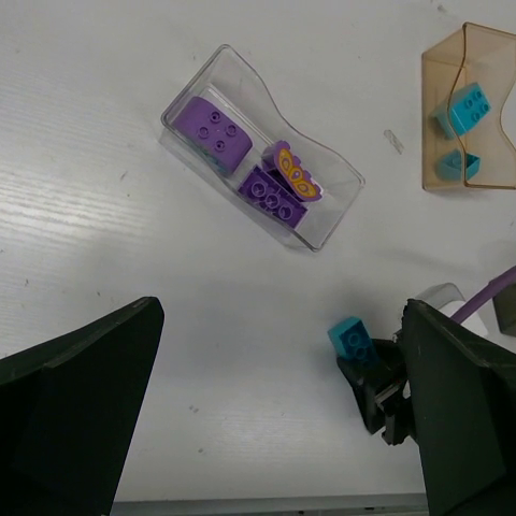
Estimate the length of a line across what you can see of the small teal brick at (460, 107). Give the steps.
Actual size ≈ 4.0 cm
Endpoints: (453, 96), (473, 127)
Size in the image = √((473 − 453)² + (127 − 96)²) = 37 px
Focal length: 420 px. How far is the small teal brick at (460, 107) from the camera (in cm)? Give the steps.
Distance from the camera = focal length × actual size / size in the image = 420 × 4.0 / 37 = 45.4 cm
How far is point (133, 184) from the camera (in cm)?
35.0
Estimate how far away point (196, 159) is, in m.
0.37
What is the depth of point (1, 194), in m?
0.31
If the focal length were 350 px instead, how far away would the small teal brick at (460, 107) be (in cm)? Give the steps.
Distance from the camera = focal length × actual size / size in the image = 350 × 4.0 / 37 = 37.8 cm
